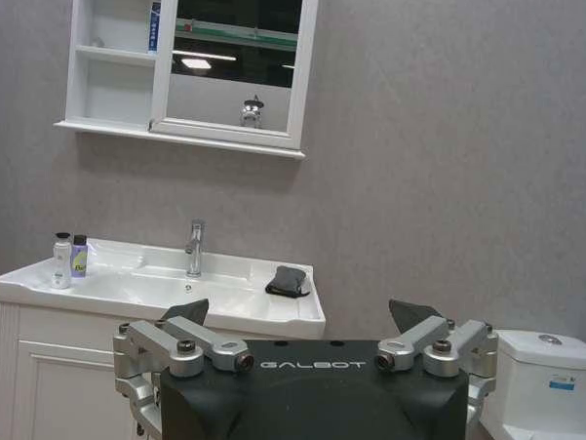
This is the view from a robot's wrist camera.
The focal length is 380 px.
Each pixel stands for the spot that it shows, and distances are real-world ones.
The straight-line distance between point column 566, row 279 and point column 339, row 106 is 1.05 m.
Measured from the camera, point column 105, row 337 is 0.89 m away.
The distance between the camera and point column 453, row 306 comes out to 1.41 m.
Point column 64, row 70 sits 1.25 m from the camera.
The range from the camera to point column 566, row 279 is 1.42 m.
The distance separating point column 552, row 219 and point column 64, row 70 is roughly 1.78 m.
